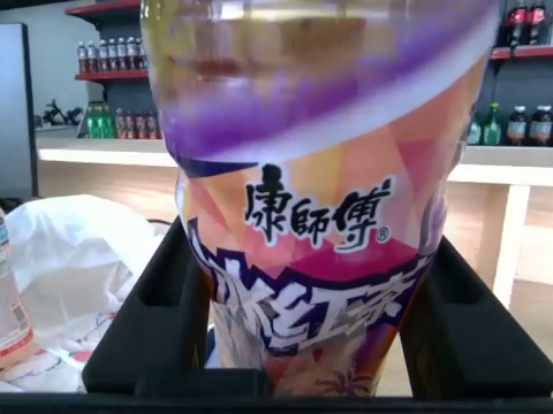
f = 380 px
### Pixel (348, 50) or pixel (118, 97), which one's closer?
pixel (348, 50)

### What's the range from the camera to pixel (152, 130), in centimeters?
about 200.7 cm

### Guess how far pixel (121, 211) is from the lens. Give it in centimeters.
about 44.3 cm

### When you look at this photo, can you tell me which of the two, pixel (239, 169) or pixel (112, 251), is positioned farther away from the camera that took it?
pixel (112, 251)

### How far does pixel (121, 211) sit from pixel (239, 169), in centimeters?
about 41.8 cm

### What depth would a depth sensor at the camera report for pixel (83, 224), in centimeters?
about 47.2 cm

